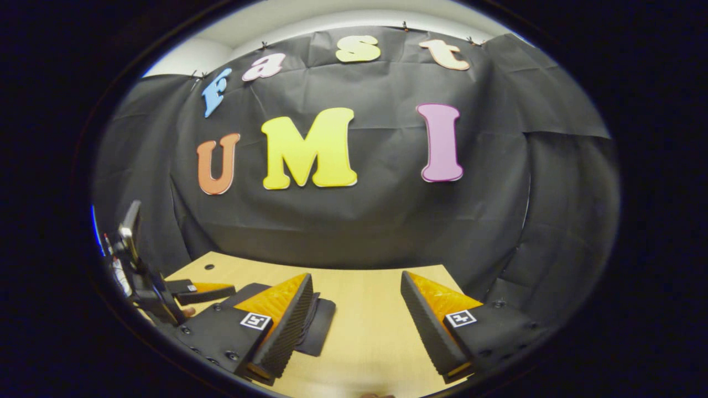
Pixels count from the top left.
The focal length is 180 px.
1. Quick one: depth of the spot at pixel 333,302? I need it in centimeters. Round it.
Roughly 41 cm.
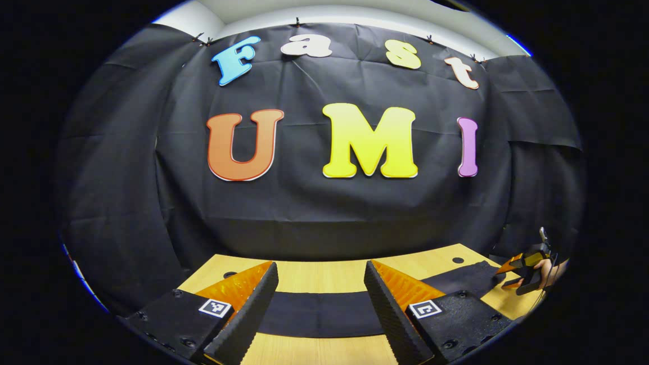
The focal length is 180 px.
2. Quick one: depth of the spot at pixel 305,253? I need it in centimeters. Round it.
Roughly 59 cm.
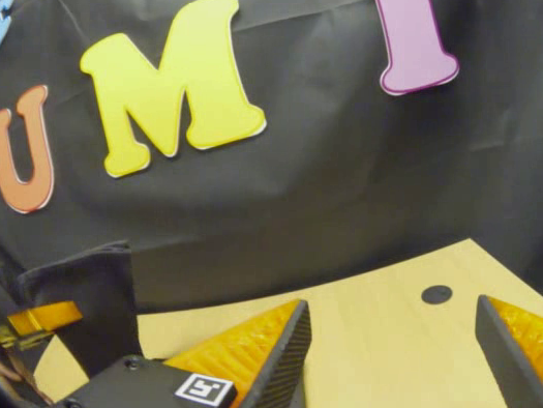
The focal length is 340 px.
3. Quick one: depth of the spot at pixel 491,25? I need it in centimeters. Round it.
Roughly 44 cm.
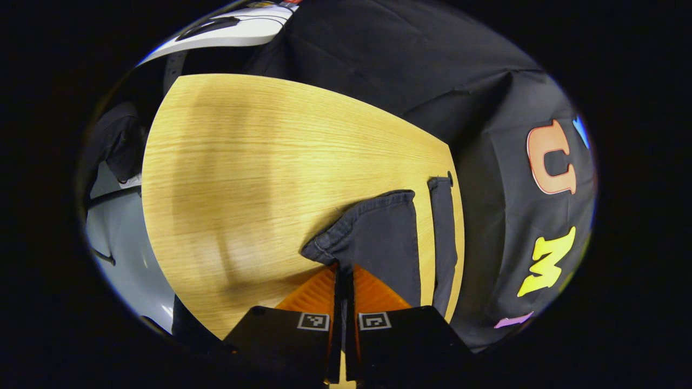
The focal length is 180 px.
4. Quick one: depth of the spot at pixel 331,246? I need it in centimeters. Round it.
Roughly 15 cm.
